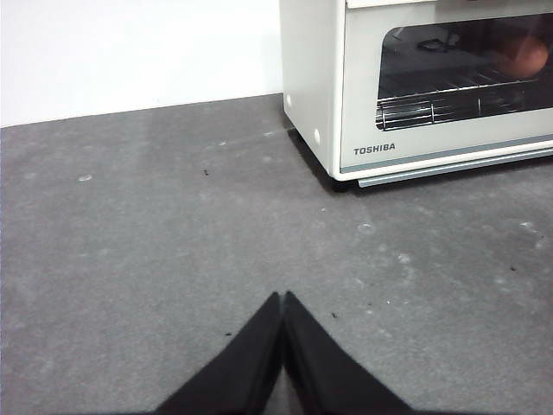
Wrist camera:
need the TCP aimed at the egg at pixel x=524, y=58, camera frame up or down? Format: JSON
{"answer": "up"}

Say whether I should move up or down, in my camera's view, to point at the oven at pixel x=315, y=86. Format: JSON
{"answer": "up"}

Going 10 centimeters along the direction the fingers point: short of the oven at pixel x=315, y=86 still? Format: JSON
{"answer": true}

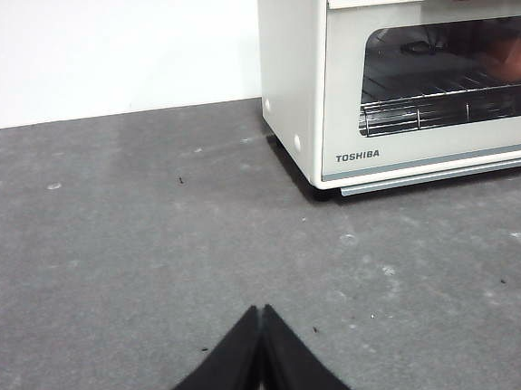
need the TCP aimed at the egg at pixel x=514, y=59, camera frame up or down? Format: JSON
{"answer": "up"}

Going 43 centimeters along the direction the fingers point: short of the egg at pixel x=514, y=59 still? Format: JSON
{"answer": false}

